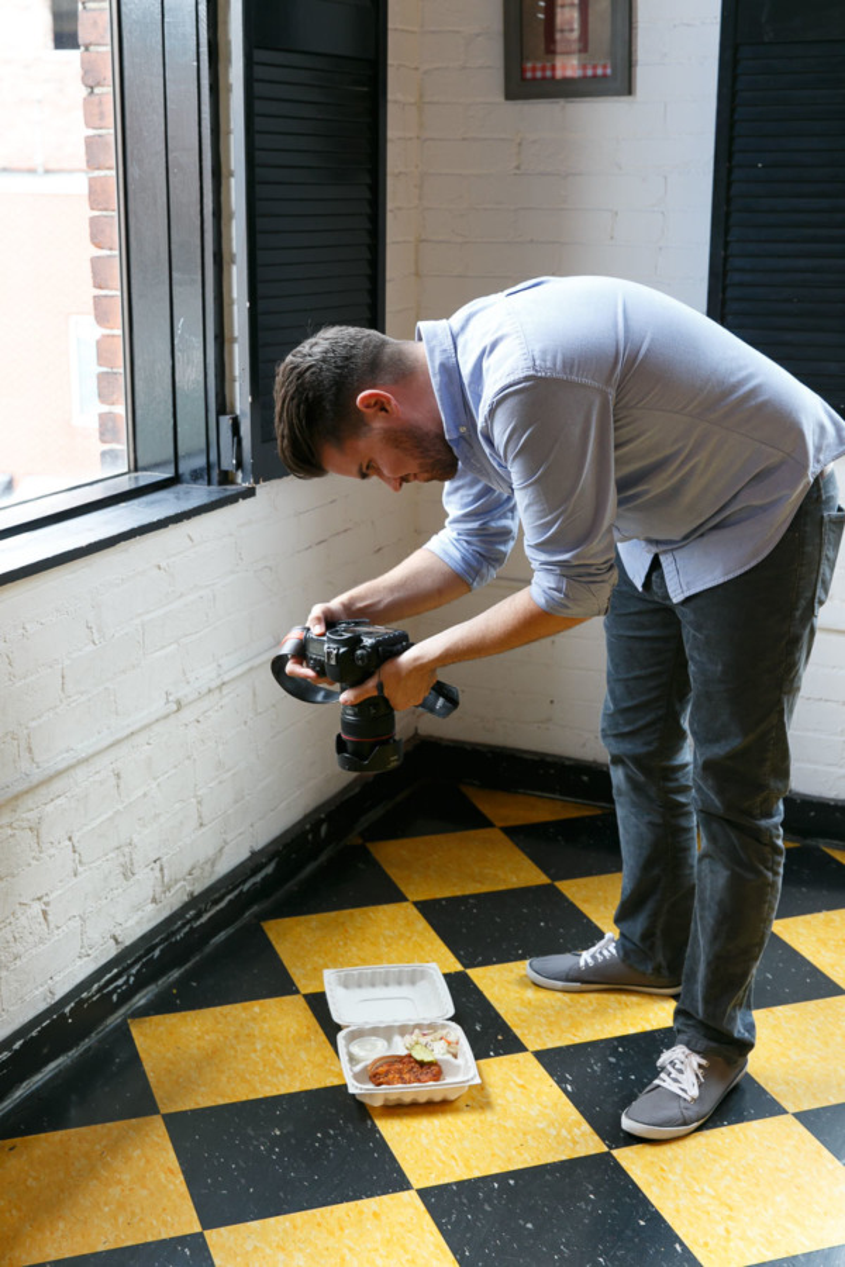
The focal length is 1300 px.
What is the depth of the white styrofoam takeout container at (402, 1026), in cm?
242.6
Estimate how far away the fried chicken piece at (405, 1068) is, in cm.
223.6
